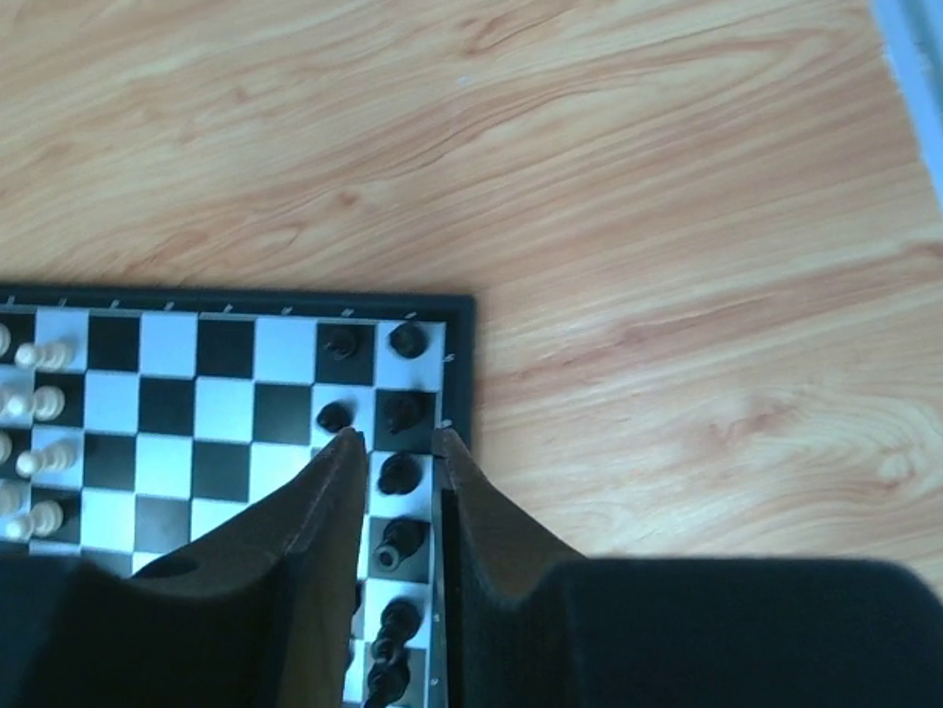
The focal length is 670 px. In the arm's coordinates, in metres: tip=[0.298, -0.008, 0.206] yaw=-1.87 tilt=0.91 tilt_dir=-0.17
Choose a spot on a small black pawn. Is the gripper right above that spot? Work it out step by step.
Small black pawn: pixel (399, 470)
Going straight down, the gripper lands at: (476, 409)
Offset right in the image ≈ -0.034 m
Offset up in the image ≈ -0.028 m
Image right, in the arm's axes = (cos(yaw), sin(yaw)) = (cos(-1.87), sin(-1.87)) = (-0.295, -0.956)
Image up, in the arm's axes = (-sin(yaw), cos(yaw)) = (0.956, -0.295)
Move = offset right * image right + offset up * image up = -0.034 * (-0.295, -0.956) + (-0.028) * (0.956, -0.295) = (-0.017, 0.041) m
Target = tip + move = (0.298, -0.008) + (-0.017, 0.041) = (0.281, 0.033) m
Distance to move = sqrt((-0.017)^2 + 0.041^2) = 0.044 m
Lined up (within 0.02 m)? 0.044 >= 0.02, so no
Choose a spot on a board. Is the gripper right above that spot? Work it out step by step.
Board: pixel (200, 381)
Going straight down, the gripper lands at: (476, 409)
Offset right in the image ≈ -0.140 m
Offset up in the image ≈ 0.014 m
Image right, in the arm's axes = (cos(yaw), sin(yaw)) = (cos(-1.87), sin(-1.87)) = (-0.295, -0.956)
Image up, in the arm's axes = (-sin(yaw), cos(yaw)) = (0.956, -0.295)
Move = offset right * image right + offset up * image up = -0.140 * (-0.295, -0.956) + 0.014 * (0.956, -0.295) = (0.055, 0.130) m
Target = tip + move = (0.298, -0.008) + (0.055, 0.130) = (0.353, 0.122) m
Distance to move = sqrt(0.055^2 + 0.130^2) = 0.141 m
Lined up (within 0.02 m)? 0.141 >= 0.02, so no
